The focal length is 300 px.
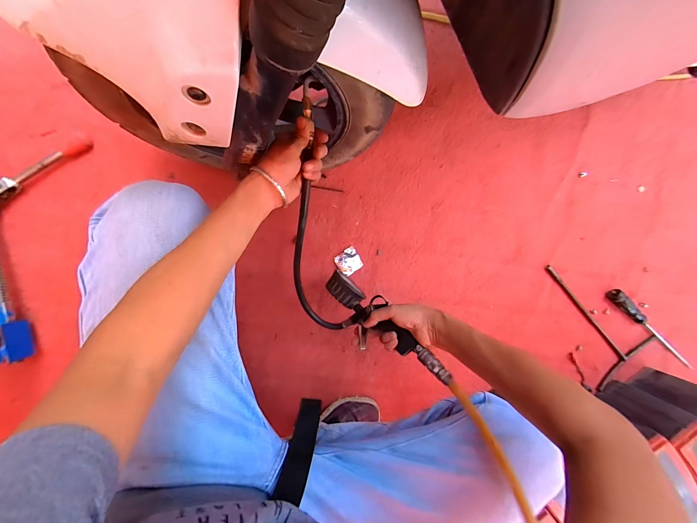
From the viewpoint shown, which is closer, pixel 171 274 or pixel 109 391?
pixel 109 391

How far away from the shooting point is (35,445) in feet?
0.520

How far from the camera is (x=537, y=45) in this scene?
1.402 ft

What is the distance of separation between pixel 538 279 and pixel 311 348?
521 mm

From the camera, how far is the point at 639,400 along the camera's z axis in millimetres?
590

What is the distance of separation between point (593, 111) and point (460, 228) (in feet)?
1.326

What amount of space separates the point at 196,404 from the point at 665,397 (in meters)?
0.909

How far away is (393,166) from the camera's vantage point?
622 mm

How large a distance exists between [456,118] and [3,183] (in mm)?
865

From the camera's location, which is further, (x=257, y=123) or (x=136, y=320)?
(x=257, y=123)

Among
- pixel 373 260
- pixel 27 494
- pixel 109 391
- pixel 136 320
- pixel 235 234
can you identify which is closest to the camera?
pixel 27 494

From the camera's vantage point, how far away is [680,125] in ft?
2.323

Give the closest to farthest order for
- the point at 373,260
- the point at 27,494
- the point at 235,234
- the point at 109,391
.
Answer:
the point at 27,494, the point at 109,391, the point at 235,234, the point at 373,260

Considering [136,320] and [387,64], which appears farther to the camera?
[387,64]

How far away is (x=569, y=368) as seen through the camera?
0.664 meters

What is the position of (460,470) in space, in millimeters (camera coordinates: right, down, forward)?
(132, 246, 350)

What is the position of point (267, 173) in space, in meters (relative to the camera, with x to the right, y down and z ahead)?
(-0.091, -0.099, 0.334)

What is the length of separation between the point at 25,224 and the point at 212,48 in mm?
661

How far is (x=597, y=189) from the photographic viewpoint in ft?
2.175

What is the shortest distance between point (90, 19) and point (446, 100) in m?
0.587

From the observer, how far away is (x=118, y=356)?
21.8 centimetres

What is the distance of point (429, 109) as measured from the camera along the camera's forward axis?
24.47 inches

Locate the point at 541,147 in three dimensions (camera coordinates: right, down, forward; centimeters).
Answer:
(42.7, -25.1, 65.7)
